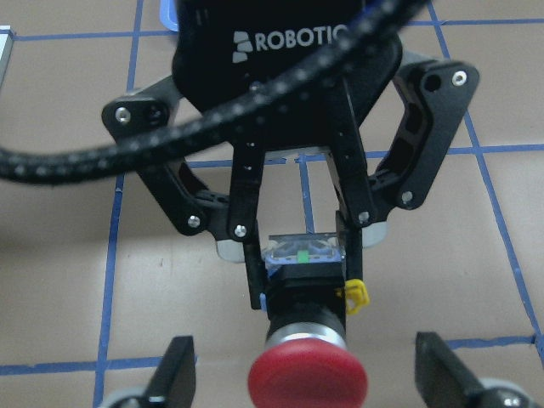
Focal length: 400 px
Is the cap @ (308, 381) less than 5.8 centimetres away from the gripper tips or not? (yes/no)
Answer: Yes
